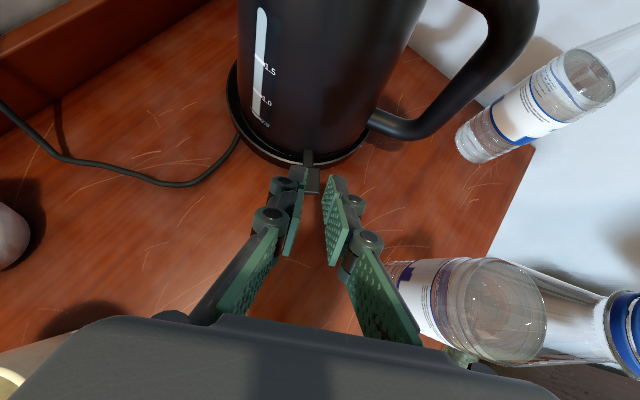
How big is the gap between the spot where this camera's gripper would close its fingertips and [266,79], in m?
0.102

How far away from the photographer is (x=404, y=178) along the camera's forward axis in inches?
12.76

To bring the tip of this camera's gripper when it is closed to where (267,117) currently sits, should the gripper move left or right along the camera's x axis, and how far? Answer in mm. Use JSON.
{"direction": "left", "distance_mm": 46}

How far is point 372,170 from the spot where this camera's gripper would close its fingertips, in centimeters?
16.7

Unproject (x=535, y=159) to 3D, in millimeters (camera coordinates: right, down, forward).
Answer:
(351, -66, 404)

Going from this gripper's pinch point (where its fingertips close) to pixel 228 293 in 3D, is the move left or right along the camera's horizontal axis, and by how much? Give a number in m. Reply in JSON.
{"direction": "left", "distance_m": 0.022}

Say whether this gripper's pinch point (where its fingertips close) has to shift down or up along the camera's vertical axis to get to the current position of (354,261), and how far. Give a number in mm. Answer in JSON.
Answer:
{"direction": "down", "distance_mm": 31}

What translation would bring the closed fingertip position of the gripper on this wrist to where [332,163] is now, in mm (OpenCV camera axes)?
(18, -40, 118)

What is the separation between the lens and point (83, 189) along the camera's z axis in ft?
0.808

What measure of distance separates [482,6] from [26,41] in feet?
1.156

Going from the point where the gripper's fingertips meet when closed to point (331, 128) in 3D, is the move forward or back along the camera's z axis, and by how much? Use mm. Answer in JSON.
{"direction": "forward", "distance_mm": 61}

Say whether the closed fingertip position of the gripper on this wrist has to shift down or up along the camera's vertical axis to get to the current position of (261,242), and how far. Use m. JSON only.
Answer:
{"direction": "down", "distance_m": 0.018}

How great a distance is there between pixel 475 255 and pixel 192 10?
1.572ft

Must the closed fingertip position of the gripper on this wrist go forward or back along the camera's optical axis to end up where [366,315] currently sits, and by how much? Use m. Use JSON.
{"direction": "back", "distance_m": 0.073}

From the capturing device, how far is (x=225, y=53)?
31.7 centimetres

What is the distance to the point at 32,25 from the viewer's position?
0.712 ft

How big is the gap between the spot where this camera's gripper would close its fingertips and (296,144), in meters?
0.101

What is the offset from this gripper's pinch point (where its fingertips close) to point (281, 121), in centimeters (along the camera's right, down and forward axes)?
(-3.2, -7.0, 5.7)

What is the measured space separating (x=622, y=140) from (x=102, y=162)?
0.603 metres

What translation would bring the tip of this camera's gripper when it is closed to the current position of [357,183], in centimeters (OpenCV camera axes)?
(5.0, -1.8, 13.8)
